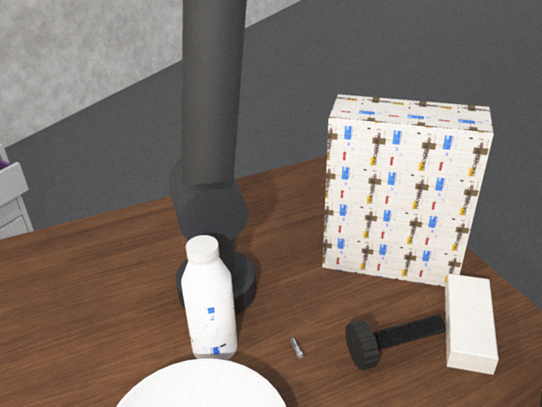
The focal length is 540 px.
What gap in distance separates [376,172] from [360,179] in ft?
0.066

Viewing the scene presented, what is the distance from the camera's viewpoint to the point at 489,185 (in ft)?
7.694

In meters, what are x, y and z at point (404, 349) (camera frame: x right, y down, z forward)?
(0.143, 0.157, 0.576)

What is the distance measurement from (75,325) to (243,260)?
0.677 feet

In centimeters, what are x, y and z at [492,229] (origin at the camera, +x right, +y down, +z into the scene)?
(86.3, 10.2, 209.6)

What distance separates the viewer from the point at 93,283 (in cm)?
67.1

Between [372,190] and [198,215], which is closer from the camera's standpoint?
[198,215]

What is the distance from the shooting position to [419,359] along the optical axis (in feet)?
1.854

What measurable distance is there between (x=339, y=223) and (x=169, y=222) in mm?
263

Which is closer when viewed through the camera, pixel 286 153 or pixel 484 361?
pixel 484 361

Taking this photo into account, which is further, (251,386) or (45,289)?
(45,289)

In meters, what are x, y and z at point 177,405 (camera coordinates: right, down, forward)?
(-0.090, 0.194, 0.514)

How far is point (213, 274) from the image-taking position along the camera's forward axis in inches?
19.98

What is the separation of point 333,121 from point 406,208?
0.431 ft

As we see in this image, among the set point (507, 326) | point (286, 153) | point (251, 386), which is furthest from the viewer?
point (286, 153)

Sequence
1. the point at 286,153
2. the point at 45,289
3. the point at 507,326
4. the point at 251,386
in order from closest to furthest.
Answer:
the point at 251,386 < the point at 507,326 < the point at 45,289 < the point at 286,153

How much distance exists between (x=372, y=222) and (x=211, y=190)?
20.6 centimetres

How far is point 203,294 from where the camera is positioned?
509 millimetres

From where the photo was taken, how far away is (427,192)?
1.911 feet

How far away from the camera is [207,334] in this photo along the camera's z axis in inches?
21.24

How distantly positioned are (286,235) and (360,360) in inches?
9.41

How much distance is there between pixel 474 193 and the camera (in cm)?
56.9

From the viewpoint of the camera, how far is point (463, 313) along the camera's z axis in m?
0.580
